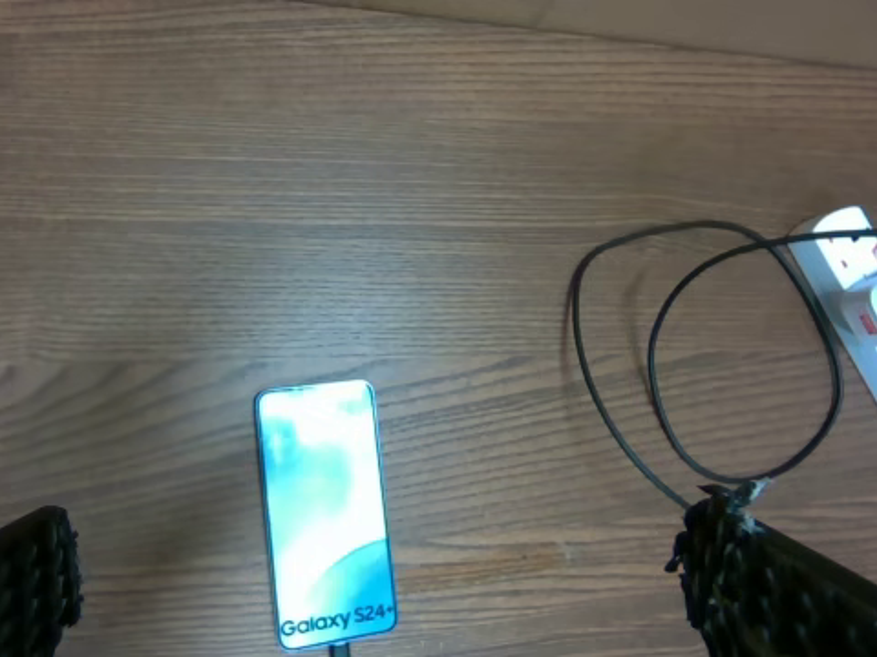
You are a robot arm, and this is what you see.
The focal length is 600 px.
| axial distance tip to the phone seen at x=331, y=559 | 196 millimeters |
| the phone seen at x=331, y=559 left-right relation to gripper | left |
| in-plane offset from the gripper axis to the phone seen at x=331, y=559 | 19 millimeters to the left and 216 millimeters down |
